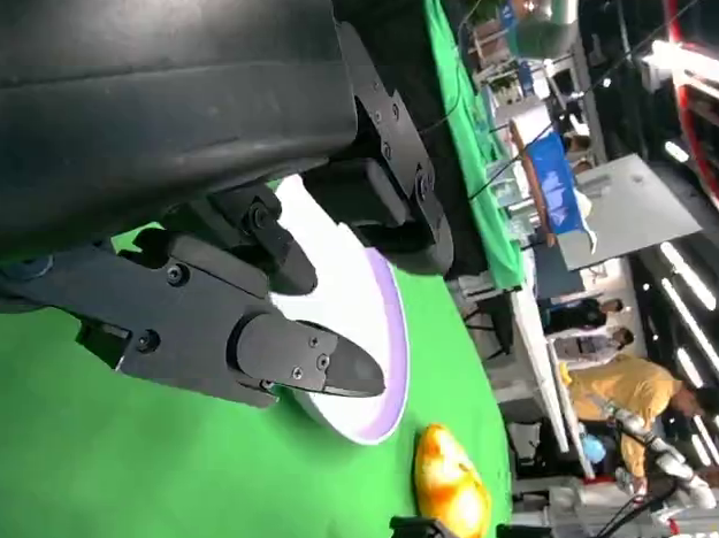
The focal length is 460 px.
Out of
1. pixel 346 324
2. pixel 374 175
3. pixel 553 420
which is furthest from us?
pixel 553 420

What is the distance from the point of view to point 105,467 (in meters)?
0.159

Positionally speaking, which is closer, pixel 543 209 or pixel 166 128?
pixel 166 128

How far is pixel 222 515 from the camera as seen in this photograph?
7.77 inches

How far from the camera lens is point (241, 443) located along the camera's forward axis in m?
0.221

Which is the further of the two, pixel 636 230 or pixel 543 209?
pixel 636 230

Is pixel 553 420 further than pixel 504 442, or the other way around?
pixel 553 420

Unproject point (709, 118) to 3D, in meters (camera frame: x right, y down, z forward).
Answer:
(3.715, -1.603, 4.708)

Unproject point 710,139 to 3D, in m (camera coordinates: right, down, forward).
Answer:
(3.942, -1.462, 4.978)

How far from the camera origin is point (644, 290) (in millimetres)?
5058

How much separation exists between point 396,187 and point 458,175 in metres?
0.879

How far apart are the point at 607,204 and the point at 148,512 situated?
161.5cm

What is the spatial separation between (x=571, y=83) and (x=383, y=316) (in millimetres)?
6465

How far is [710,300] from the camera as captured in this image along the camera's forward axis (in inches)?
181.78

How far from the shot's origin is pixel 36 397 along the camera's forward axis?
0.479 feet

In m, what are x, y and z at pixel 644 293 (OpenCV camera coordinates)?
(3.237, 0.283, 5.056)

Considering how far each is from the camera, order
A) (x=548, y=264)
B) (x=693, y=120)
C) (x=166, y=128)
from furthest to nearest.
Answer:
(x=693, y=120) > (x=548, y=264) > (x=166, y=128)

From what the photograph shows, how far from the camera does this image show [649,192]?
1.432 meters

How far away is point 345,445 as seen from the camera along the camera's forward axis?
1.013ft

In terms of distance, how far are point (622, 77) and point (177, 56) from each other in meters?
6.630

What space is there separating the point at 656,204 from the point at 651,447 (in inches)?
53.58

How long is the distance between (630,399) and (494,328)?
107.7 cm

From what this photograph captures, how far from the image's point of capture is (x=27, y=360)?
0.147 metres
